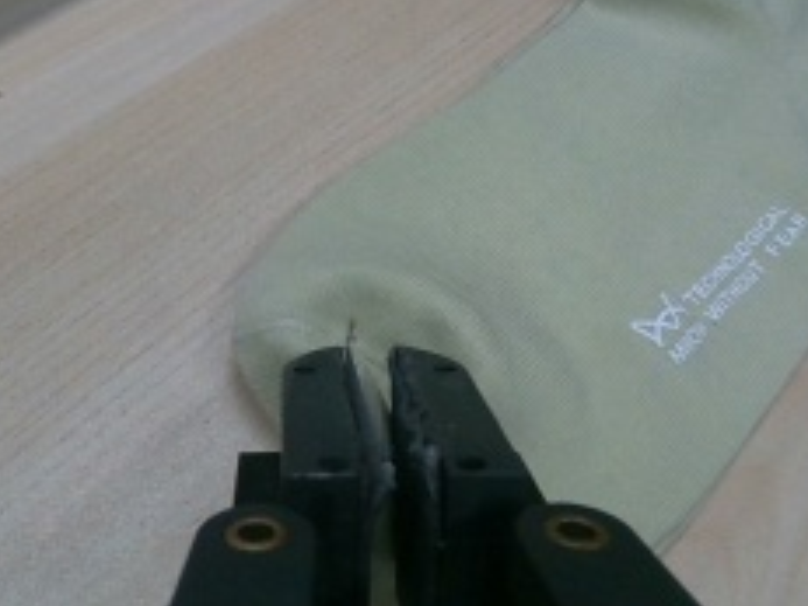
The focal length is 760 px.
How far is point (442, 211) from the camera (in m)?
0.141
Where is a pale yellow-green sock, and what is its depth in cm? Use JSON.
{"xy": [610, 232], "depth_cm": 14.4}
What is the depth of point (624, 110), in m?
0.160
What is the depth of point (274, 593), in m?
0.061
